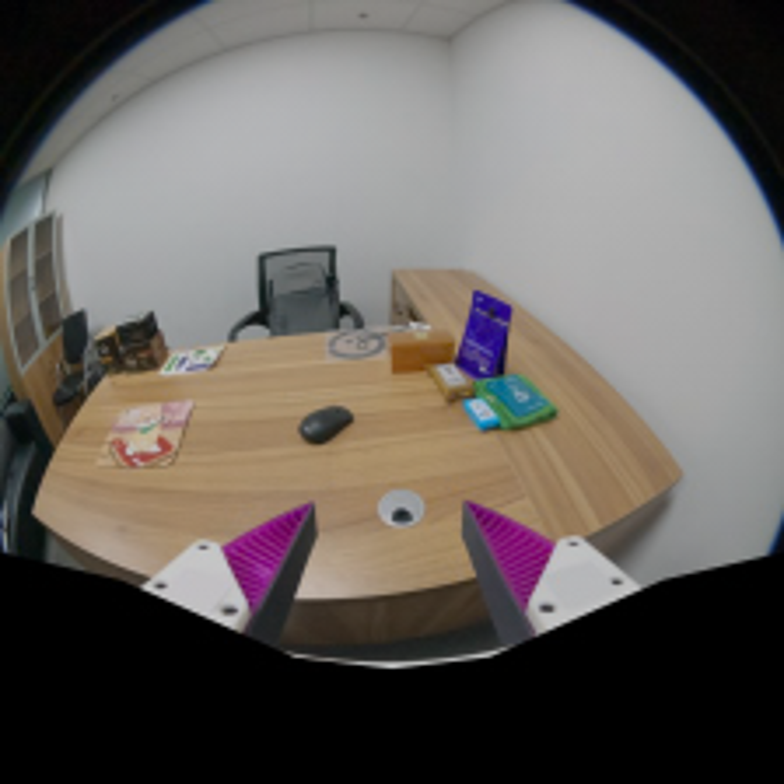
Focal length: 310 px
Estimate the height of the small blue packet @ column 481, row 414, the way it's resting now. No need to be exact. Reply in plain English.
As it sits, the small blue packet @ column 481, row 414 is 23 mm tall.
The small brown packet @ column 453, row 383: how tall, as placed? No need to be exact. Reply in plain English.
The small brown packet @ column 453, row 383 stands 35 mm high.
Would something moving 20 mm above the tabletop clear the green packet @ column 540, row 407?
no
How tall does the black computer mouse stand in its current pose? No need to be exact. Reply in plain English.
In this pose, the height of the black computer mouse is 31 mm.
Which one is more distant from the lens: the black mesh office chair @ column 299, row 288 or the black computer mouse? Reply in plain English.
When the black mesh office chair @ column 299, row 288 and the black computer mouse are compared by camera distance, the farther is the black mesh office chair.
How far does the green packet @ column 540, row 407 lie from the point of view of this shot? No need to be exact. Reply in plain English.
The picture puts the green packet @ column 540, row 407 at a depth of 597 mm.
